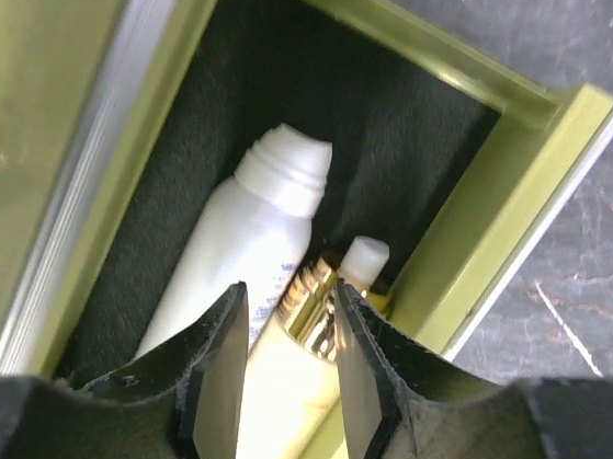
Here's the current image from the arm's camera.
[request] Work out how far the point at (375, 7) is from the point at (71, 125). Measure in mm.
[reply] 111 mm.
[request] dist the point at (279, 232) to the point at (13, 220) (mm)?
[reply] 107 mm.
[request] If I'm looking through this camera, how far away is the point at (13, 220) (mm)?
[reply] 78 mm.
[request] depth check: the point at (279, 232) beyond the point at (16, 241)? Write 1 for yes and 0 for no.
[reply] 1
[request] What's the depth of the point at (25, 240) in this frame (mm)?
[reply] 86 mm.
